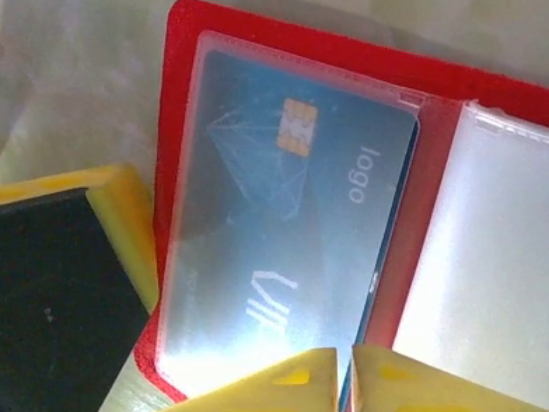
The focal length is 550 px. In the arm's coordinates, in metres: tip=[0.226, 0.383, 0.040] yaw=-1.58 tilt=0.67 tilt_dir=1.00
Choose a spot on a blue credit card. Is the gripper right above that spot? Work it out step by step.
Blue credit card: at (297, 159)
Spot straight below the gripper: (408, 325)
Gap right in the image ≈ -0.023 m
Gap up in the image ≈ 0.034 m
Image right, in the arm's axes = (cos(yaw), sin(yaw)) = (cos(-1.58), sin(-1.58)) = (-0.009, -1.000)
Image up, in the arm's axes = (-sin(yaw), cos(yaw)) = (1.000, -0.009)
Move = gap right · image right + gap up · image up = -0.023 · (-0.009, -1.000) + 0.034 · (1.000, -0.009) = (0.034, 0.023) m
Goal = tip + move = (0.226, 0.383) + (0.034, 0.023) = (0.260, 0.406) m
Distance to move = √(0.034² + 0.023²) = 0.041 m
Lined up (within 0.02 m)? 0.041 ≥ 0.02, so no
